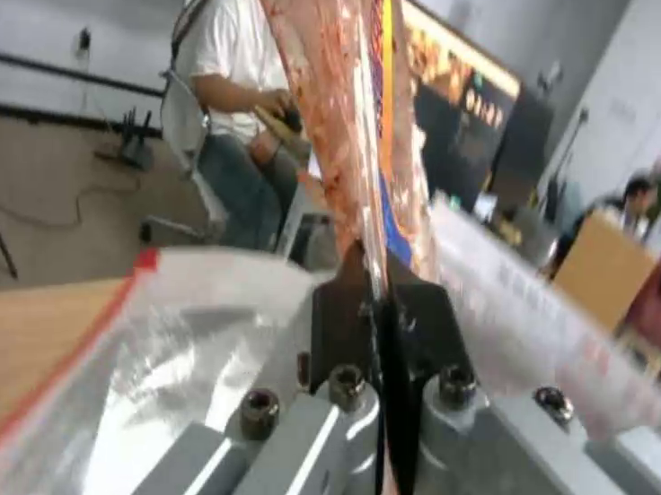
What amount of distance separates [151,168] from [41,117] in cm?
61.6

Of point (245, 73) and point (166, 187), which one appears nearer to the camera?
point (245, 73)

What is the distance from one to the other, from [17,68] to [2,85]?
0.340 ft

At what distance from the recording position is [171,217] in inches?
95.82

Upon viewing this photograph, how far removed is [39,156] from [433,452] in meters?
2.75

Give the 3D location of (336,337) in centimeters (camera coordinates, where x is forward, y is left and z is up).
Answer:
(10.7, -0.2, -1.7)

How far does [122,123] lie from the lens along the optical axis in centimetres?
281.7

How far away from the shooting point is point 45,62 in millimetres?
2425

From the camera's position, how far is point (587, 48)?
4.77 meters

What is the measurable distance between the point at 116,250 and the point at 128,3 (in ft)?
4.00

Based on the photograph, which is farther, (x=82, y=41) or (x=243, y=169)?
(x=82, y=41)

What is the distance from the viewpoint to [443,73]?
126.3cm

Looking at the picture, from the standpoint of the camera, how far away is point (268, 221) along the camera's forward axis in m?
1.61

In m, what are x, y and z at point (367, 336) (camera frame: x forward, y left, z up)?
(0.107, -0.009, -0.017)

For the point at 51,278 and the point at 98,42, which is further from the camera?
the point at 98,42

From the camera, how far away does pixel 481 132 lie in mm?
1334

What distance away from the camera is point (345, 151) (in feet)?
0.44
